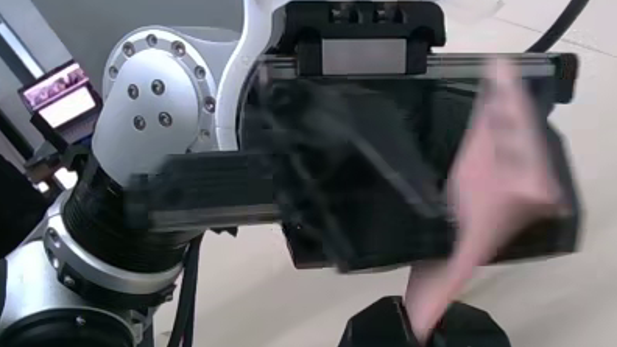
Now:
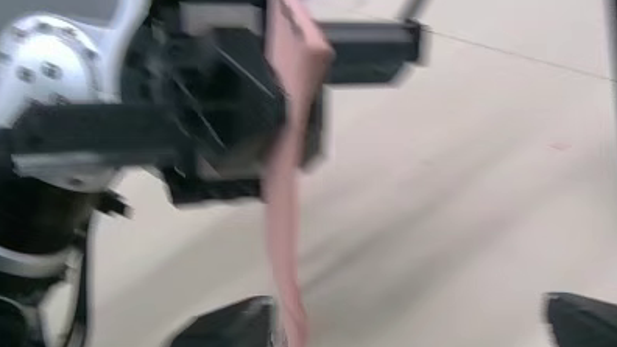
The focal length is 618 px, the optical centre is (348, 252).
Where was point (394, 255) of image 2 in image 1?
[515, 303]
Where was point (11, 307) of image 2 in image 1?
[117, 323]
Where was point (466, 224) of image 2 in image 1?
[601, 277]
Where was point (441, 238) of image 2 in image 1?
[570, 290]
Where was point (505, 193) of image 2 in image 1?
out of view
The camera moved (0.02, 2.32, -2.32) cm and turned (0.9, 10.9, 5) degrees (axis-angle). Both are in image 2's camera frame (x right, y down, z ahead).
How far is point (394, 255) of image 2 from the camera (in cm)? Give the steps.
In image 1: (515, 303)
Lens distortion: small
With the camera's turn undone = (515, 303) rotated by (-0.9, -10.9, -5) degrees = (398, 302)
Parallax in y = 302 - 255 = 47 px
Pixels from centre = 302 - 252 = 50 px
Depth = (focal length * move down - pixels from centre * move ahead) / parallax = (618 * 2.32 - 50 * (-2.32)) / 47 = (1433.76 - (-116)) / 47 = 1549.76 / 47 = 33.0 cm
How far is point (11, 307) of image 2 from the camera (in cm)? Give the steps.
In image 1: (117, 323)
Lens distortion: small
With the camera's turn undone = (117, 323) rotated by (-0.9, -10.9, -5) degrees = (-21, 368)
Parallax in y = 368 - 307 = 61 px
Pixels from centre = 368 - 252 = 116 px
Depth = (focal length * move down - pixels from centre * move ahead) / parallax = (618 * 2.32 - 116 * (-2.32)) / 61 = (1433.76 - (-269.12)) / 61 = 1702.88 / 61 = 27.9 cm
